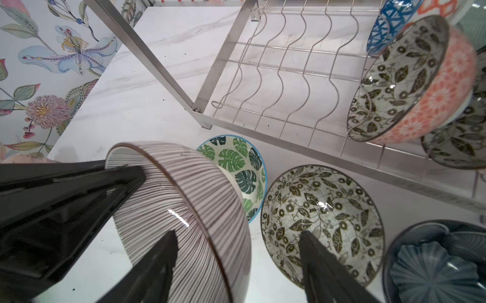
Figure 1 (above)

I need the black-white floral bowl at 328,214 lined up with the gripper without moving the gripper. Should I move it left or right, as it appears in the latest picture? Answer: left
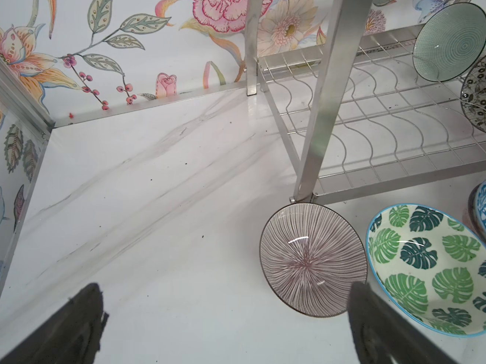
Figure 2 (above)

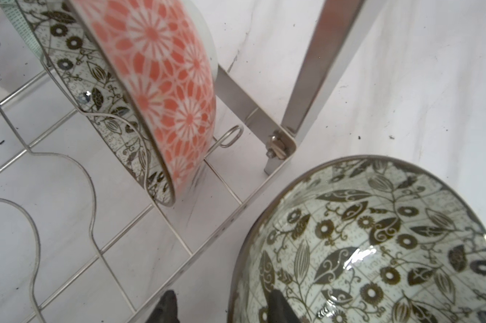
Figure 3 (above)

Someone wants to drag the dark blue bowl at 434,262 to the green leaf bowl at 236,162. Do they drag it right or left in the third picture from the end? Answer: left
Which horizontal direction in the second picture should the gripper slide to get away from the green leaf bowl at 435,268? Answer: left
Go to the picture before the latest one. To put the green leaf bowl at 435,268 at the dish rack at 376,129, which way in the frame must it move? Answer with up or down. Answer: up
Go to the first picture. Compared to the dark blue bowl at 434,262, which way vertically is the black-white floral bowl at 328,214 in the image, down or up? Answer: up
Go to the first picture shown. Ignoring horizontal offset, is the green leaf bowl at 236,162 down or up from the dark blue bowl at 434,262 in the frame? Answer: up
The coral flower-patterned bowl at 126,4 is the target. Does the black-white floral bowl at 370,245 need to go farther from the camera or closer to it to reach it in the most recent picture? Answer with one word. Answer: closer
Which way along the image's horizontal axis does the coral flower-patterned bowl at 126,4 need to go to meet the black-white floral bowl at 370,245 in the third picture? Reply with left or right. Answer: right
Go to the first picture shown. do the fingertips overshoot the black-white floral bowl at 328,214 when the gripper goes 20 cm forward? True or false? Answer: true
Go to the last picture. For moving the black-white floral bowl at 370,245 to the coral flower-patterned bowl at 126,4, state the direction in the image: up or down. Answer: up
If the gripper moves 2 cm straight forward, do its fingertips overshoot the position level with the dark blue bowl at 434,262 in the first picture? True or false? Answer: false
